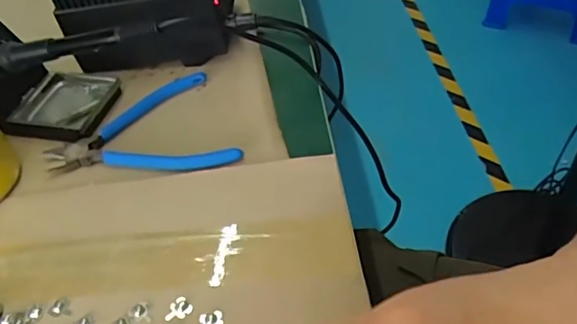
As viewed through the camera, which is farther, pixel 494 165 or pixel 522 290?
pixel 494 165

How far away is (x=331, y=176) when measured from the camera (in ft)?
1.201

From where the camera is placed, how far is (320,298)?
30.8cm

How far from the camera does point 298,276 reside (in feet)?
1.047

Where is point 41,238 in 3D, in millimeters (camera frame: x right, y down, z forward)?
(-166, 52, 350)

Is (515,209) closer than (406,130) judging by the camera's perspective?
Yes

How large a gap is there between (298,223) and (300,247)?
0.059ft

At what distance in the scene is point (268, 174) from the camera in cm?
37.1

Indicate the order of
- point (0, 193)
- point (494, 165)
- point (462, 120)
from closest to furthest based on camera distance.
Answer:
point (0, 193) < point (494, 165) < point (462, 120)

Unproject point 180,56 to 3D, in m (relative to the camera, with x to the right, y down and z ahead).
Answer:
(-0.100, -0.097, 0.477)

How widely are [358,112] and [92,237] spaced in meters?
1.406

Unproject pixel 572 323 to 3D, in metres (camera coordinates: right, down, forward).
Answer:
(0.110, 0.062, 0.196)

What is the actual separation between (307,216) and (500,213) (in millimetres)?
888

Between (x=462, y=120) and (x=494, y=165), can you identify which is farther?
(x=462, y=120)

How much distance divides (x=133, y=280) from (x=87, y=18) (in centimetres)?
24.4

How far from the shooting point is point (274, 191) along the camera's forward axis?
0.360m

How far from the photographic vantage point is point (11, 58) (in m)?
0.404

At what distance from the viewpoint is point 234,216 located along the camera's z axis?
1.146 feet

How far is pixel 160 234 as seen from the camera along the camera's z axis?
34.2 cm

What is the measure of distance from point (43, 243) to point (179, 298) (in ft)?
0.354

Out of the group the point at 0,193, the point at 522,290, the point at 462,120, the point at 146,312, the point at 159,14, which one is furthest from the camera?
the point at 462,120

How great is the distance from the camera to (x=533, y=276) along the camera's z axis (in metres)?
0.214

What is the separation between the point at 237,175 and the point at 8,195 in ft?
0.556
